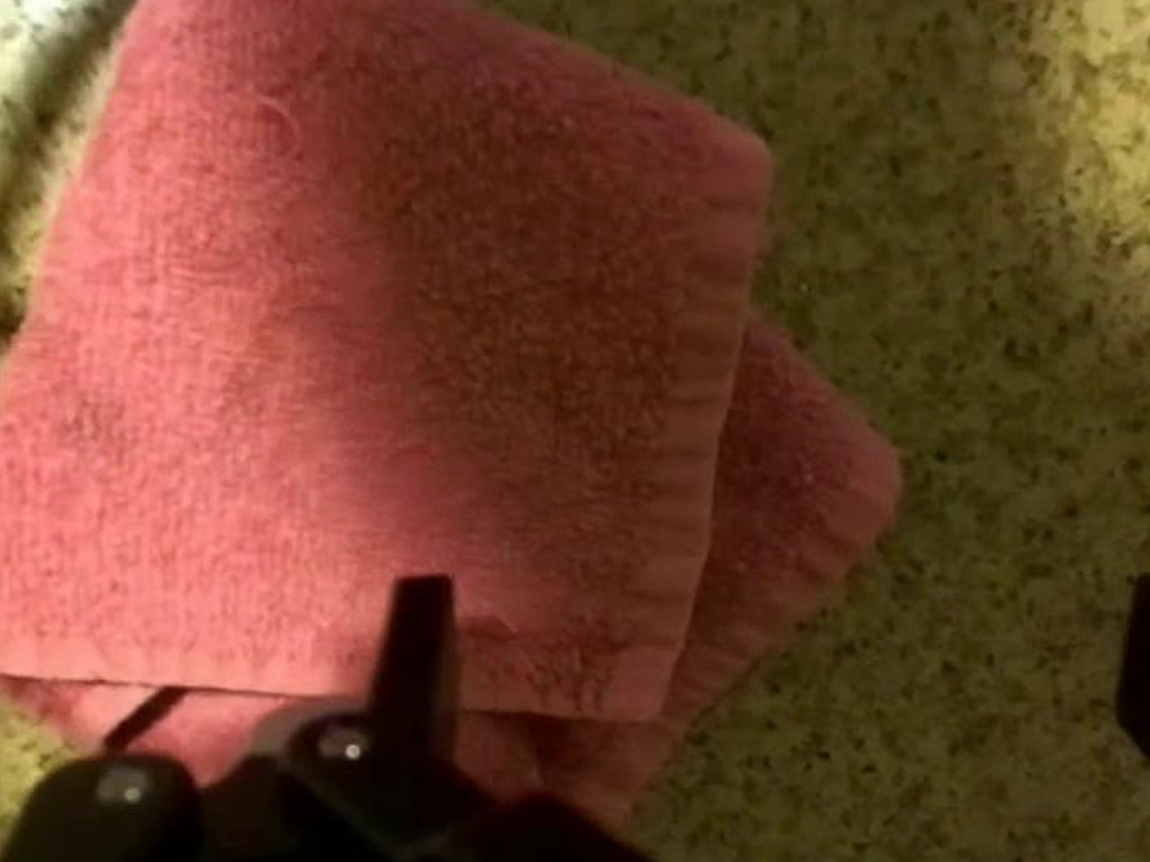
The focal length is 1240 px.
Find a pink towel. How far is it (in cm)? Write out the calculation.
Pixel: (358, 338)
Edge pixels: (37, 261), (829, 588)
Size in the image = √((829 − 37)² + (588 − 261)²) = 857 px
Real size ≈ 15.4 cm
Distance = focal length × real size ÷ size in the image = 1240 × 15.4 ÷ 857 = 22.3 cm
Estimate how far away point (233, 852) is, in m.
0.109
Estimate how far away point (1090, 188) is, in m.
0.262
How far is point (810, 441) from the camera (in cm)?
23.4
